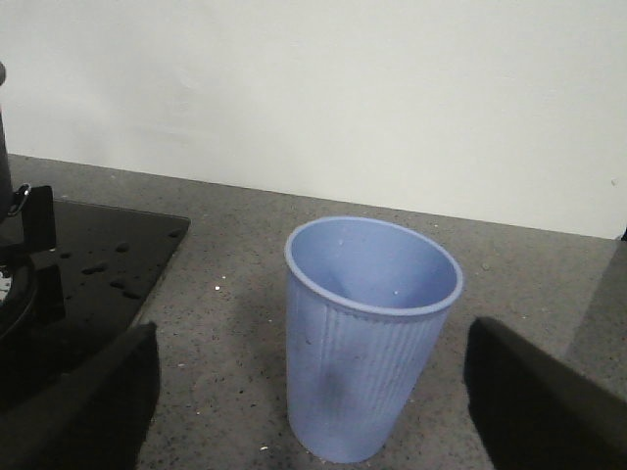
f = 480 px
The gripper needs to line up with the light blue ribbed cup at (373, 286); what side-to-side move does that take in cm? Roughly is fine. right by 3
Forward gap along the approach axis between gripper tips and the light blue ribbed cup at (373, 286) in cm? Roughly is fine. Number only. 14
